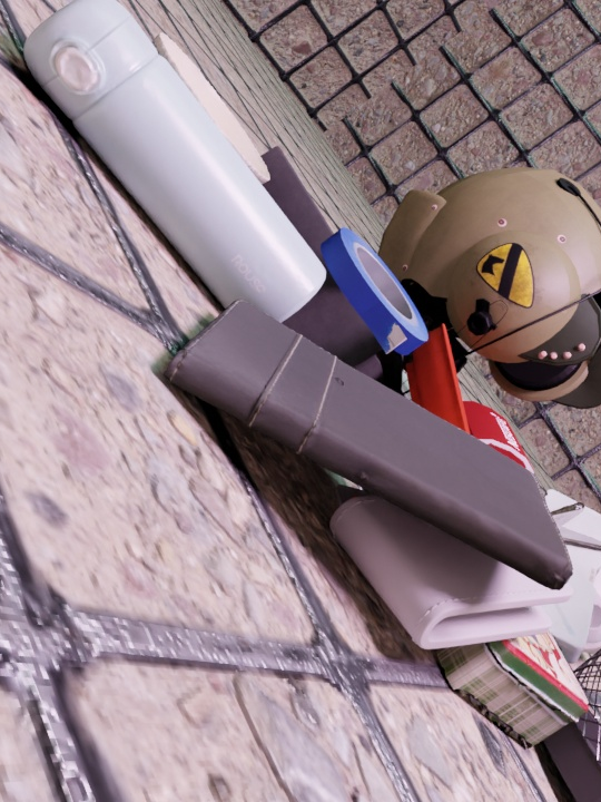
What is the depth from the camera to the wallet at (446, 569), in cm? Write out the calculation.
Edges: (330, 525), (547, 631)
Actual span parallel to the image plane ≈ 13.1 cm
Span in the image = √((547 - 330)² + (631 - 525)²) = 242 px
Focal length ≈ 1020 px
Depth = focal length × actual span / span in the image = 1020 × 13.1 / 242 = 55.2 cm
